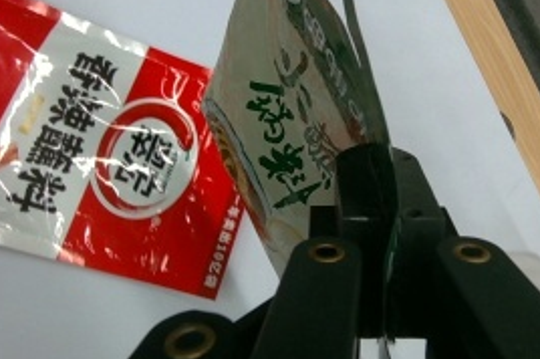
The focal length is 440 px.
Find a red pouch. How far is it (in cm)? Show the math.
Position in the image: (65, 168)
Opposite edges: (42, 254), (101, 30)
Apparent size = √((101 − 42)² + (254 − 30)²) = 232 px
True size ≈ 15.3 cm
Depth = focal length × true size / apparent size = 440 × 15.3 / 232 = 29.0 cm
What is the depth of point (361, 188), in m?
0.090
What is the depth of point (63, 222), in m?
0.272
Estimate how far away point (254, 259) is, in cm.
31.5
